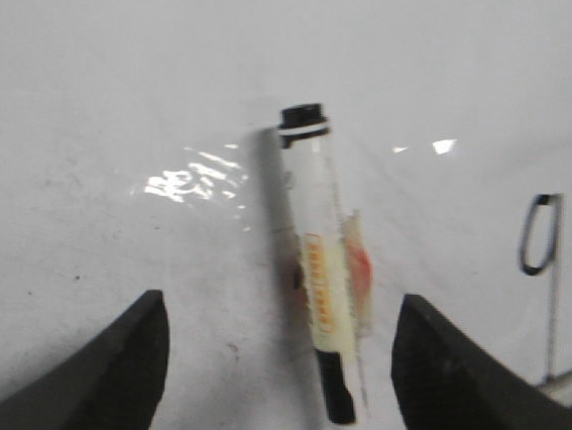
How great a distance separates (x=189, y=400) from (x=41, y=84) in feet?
0.346

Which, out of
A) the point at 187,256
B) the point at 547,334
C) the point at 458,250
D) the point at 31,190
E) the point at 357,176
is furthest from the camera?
the point at 547,334

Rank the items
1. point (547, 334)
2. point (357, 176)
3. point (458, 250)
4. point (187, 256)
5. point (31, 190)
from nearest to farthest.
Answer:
point (31, 190) < point (187, 256) < point (357, 176) < point (458, 250) < point (547, 334)

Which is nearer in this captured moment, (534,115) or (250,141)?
(250,141)

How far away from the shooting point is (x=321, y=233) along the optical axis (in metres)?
0.148

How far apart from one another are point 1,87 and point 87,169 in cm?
2.8

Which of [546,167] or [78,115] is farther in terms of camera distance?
[546,167]

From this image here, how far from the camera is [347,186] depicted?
0.174 metres

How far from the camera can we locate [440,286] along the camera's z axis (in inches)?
8.13

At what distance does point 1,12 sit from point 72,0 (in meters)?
0.016

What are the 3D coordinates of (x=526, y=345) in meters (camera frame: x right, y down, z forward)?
(0.114, 0.062, 0.243)

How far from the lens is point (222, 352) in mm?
167

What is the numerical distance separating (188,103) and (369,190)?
2.86 inches

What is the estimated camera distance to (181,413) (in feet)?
0.542

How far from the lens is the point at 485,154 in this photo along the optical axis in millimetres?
200

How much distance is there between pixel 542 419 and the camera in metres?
0.070

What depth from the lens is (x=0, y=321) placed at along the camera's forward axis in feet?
0.445

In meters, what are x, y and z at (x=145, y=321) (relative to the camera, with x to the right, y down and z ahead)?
(-0.027, 0.020, 0.097)

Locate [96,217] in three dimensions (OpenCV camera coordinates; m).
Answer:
(-0.053, 0.001, 0.140)

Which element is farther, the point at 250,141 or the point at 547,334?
the point at 547,334

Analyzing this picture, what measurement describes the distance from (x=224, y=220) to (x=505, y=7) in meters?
0.134

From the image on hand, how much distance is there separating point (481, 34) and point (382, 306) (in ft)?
0.359

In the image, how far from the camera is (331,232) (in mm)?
149
